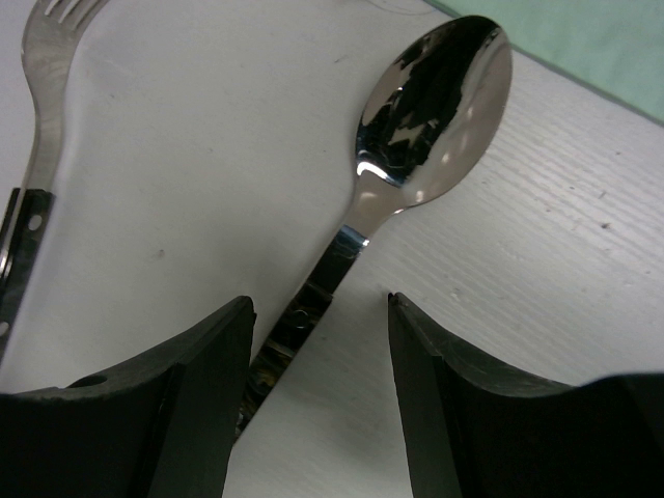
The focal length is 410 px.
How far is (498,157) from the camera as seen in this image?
0.15 meters

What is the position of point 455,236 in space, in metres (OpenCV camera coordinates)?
(0.045, -0.006, 0.150)

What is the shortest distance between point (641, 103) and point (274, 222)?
136 mm

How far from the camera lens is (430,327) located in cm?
10.9

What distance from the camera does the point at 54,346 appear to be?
0.557ft

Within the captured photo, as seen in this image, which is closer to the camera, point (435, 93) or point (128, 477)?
point (128, 477)

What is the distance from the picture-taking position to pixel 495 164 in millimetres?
147

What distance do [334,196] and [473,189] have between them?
0.166ft

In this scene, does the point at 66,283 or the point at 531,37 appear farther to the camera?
the point at 66,283

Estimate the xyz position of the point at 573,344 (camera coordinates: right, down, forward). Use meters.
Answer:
(0.087, 0.034, 0.149)

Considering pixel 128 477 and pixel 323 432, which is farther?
pixel 323 432

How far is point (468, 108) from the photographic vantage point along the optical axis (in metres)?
0.13

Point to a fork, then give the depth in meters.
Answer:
(47,62), 0.160 meters

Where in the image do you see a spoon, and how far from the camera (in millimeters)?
(441, 109), 130 millimeters

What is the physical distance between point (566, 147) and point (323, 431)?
0.14 meters

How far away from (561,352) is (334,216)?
0.319 ft

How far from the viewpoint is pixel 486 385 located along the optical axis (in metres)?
0.07

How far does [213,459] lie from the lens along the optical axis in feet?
0.34

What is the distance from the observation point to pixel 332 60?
0.491 feet
